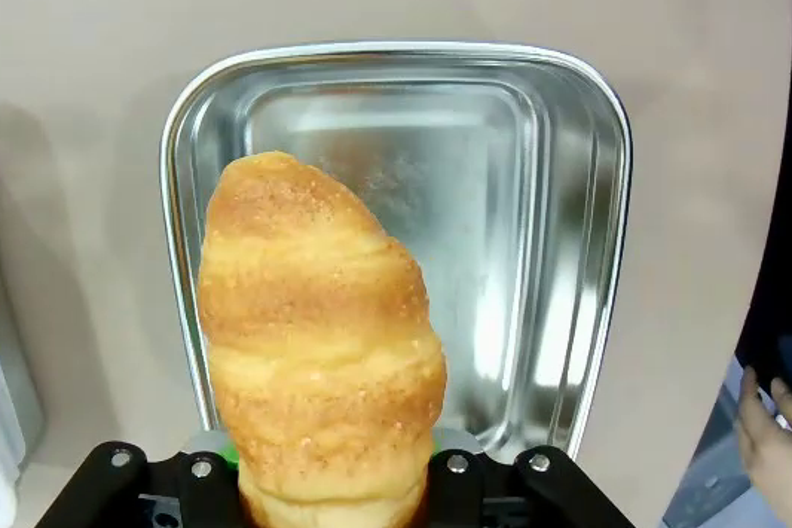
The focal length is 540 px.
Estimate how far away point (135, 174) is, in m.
0.195
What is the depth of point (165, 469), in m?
0.106
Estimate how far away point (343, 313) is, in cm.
9.0
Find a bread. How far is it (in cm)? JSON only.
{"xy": [329, 371], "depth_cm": 8.8}
